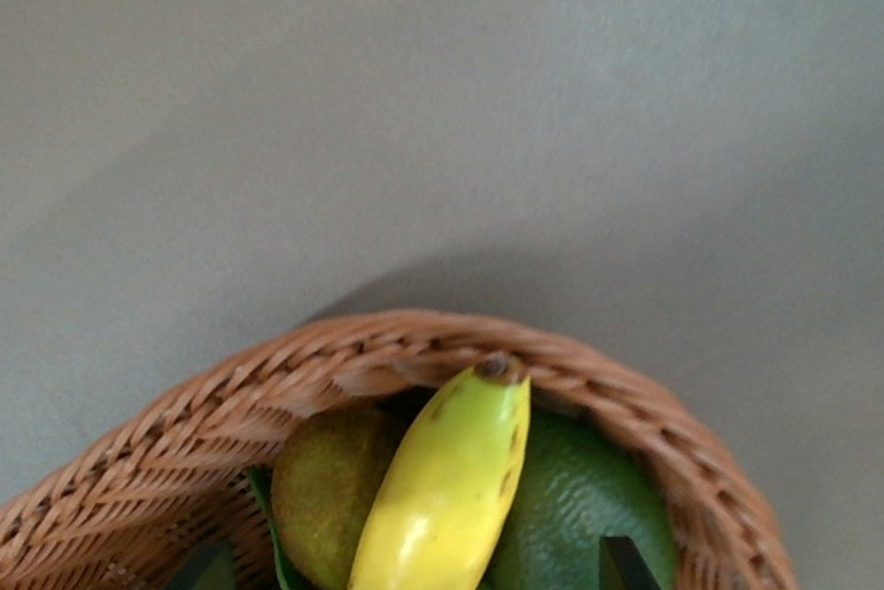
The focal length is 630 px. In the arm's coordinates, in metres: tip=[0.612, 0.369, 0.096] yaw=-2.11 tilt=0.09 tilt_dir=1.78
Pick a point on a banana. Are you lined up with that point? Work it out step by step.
Banana: pixel (430, 550)
Where the gripper would land: (420, 533)
Error right in the picture ≈ 0.003 m
Error up in the picture ≈ -0.005 m
Picture right, in the arm's axes = (cos(yaw), sin(yaw)) = (cos(-2.11), sin(-2.11)) = (-0.513, -0.858)
Picture up, in the arm's axes = (-sin(yaw), cos(yaw)) = (0.858, -0.513)
Move = error right × picture right + error up × picture up = 0.003 × (-0.513, -0.858) + (-0.005) × (0.858, -0.513) = (-0.006, 0.000) m
Target = tip + move = (0.612, 0.369) + (-0.006, 0.000) = (0.606, 0.369) m
Distance to move = √((-0.006)² + 0.000²) = 0.006 m
Lined up (within 0.02 m)? 0.006 < 0.02, so yes
